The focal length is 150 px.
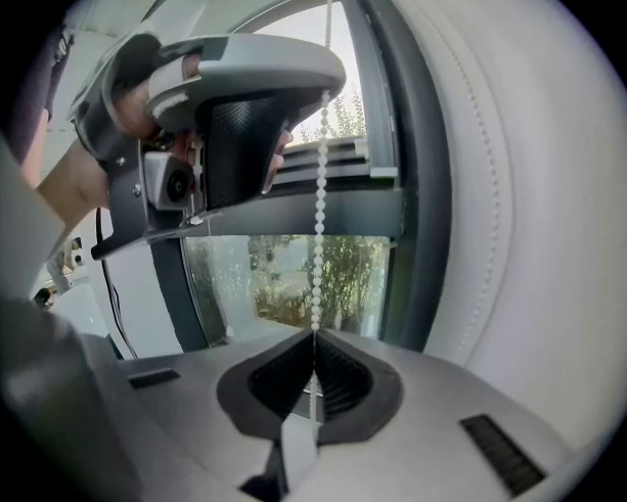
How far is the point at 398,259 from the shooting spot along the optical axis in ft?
0.722

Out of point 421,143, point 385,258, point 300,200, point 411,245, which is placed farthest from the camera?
point 385,258

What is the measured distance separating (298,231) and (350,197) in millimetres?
91

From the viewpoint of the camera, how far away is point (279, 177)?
0.684ft

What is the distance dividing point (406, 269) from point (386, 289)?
15.0cm

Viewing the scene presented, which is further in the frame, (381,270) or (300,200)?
(381,270)

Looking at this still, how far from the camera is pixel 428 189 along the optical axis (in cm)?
11.9

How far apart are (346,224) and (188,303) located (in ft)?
2.385

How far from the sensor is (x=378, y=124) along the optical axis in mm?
149

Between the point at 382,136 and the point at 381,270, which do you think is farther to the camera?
the point at 381,270

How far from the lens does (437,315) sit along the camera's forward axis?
0.133 meters

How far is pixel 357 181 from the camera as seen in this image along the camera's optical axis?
18.9cm

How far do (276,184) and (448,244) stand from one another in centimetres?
22.7

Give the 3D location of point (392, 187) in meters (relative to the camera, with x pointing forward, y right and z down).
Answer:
(0.179, 0.102, -0.083)

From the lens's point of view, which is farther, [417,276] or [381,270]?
[381,270]

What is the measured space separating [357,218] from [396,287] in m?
0.126

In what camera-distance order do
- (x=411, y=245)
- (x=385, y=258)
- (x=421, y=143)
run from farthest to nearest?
(x=385, y=258) → (x=411, y=245) → (x=421, y=143)

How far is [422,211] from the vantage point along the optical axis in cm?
12.5

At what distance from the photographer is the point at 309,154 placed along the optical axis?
0.195 meters

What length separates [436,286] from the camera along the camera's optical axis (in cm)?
13.0

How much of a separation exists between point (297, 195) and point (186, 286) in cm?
64.2

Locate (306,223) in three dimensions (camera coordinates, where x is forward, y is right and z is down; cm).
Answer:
(22.6, -1.1, -4.1)

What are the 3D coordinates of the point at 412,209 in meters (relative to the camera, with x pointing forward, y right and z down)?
(0.145, 0.106, -0.045)
